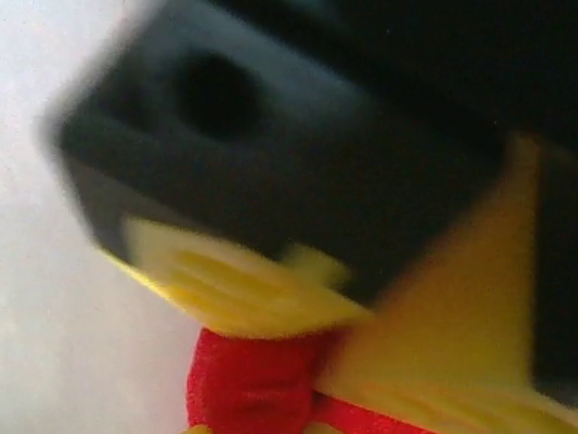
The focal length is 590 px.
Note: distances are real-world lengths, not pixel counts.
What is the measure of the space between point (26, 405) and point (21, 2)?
0.079m

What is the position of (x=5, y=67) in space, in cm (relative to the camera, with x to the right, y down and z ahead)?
(-5.5, -2.9, 11.1)

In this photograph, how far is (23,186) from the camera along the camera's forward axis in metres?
0.107

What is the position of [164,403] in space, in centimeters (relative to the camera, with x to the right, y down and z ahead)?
(-2.3, 3.5, 10.6)

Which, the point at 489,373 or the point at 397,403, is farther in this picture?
the point at 397,403

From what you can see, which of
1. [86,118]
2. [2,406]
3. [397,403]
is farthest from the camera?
[2,406]

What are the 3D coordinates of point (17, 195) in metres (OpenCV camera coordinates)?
(-0.051, -0.004, 0.106)

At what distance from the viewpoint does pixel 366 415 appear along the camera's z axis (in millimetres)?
92

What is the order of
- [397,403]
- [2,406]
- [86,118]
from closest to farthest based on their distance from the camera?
[86,118]
[397,403]
[2,406]

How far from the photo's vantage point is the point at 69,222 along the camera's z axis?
109mm

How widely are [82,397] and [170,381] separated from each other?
1.6cm

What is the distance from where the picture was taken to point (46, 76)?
0.375ft

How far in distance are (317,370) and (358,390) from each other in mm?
11

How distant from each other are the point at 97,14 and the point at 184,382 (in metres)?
0.078

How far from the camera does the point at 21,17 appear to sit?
115 mm

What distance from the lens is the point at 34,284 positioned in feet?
0.338

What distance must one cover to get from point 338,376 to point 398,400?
0.036 ft

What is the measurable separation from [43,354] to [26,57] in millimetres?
58

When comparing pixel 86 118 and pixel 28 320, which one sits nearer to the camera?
pixel 86 118

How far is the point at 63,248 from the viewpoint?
107mm

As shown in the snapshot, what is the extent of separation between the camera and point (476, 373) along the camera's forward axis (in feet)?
0.167

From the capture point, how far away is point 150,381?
10.7cm
